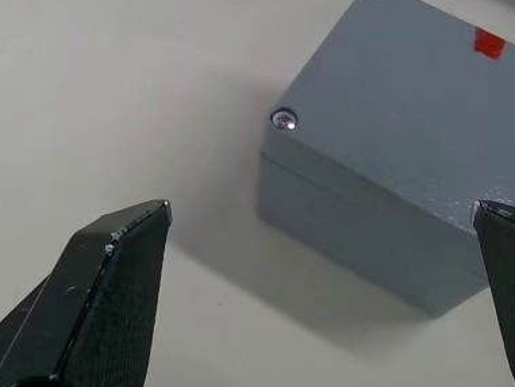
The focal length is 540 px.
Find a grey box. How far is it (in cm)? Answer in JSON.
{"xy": [411, 125], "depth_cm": 15.0}
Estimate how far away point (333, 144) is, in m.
0.144
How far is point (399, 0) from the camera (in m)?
0.176
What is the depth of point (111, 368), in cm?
6.6
